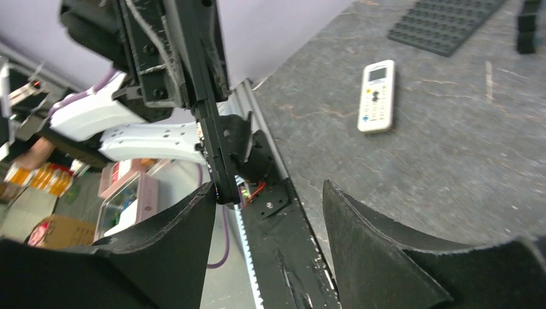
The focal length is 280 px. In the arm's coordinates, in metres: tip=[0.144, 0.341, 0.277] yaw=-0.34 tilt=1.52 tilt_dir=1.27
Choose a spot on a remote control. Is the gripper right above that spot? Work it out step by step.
Remote control: pixel (378, 78)
Going straight down, the gripper lands at: (400, 276)
Offset right in the image ≈ 0.049 m, ignoring height (the point only appears left of the landing spot because of the viewpoint)
Offset up in the image ≈ 0.290 m
Image right, in the arm's axes = (cos(yaw), sin(yaw)) = (cos(-0.34), sin(-0.34)) = (0.943, -0.333)
Image up, in the arm's axes = (-sin(yaw), cos(yaw)) = (0.333, 0.943)
Move = offset right × image right + offset up × image up = 0.049 × (0.943, -0.333) + 0.290 × (0.333, 0.943) = (0.143, 0.257) m
New position = tip + move = (0.144, 0.341) + (0.143, 0.257) = (0.287, 0.598) m
Distance to move = √(0.143² + 0.257²) = 0.294 m
Lined up (within 0.02 m)? 0.294 ≥ 0.02, so no
